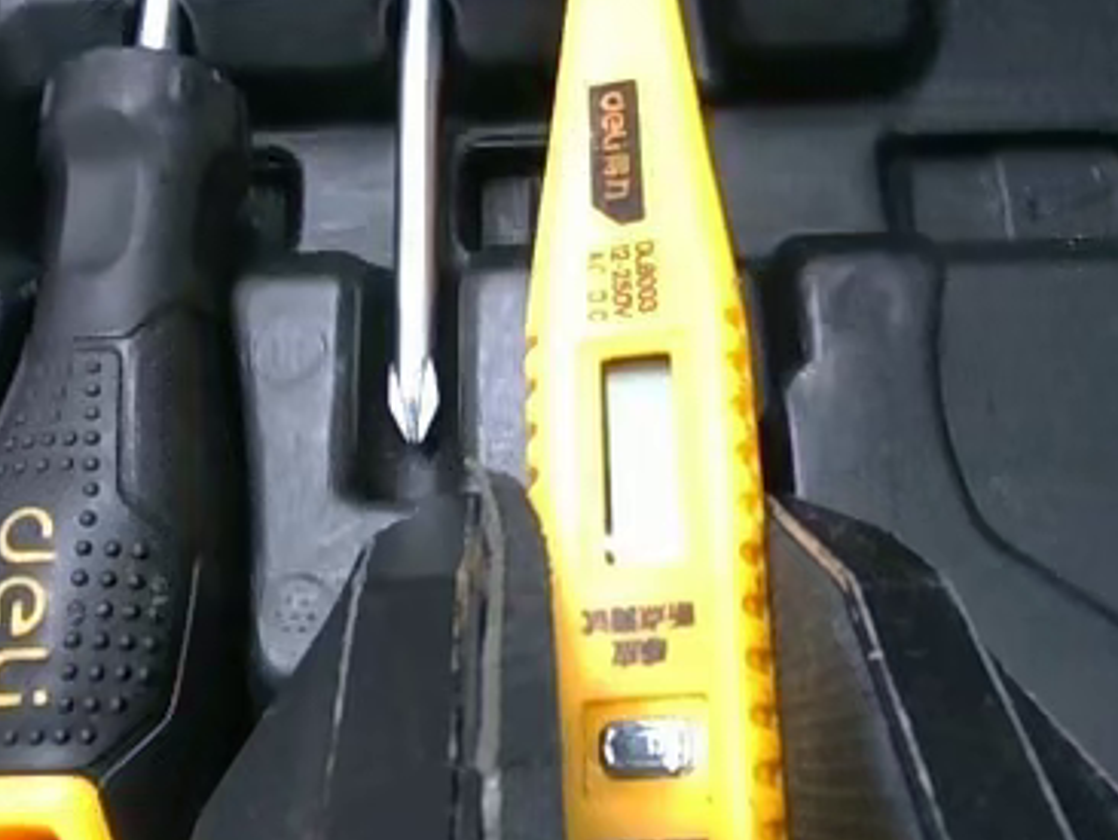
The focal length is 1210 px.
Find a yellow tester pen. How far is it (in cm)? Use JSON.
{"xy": [639, 441], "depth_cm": 9.6}
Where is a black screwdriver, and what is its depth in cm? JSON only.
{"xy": [71, 627], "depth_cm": 9.2}
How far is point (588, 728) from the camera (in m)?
0.09
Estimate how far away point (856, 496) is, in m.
0.10
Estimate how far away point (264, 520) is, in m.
0.10
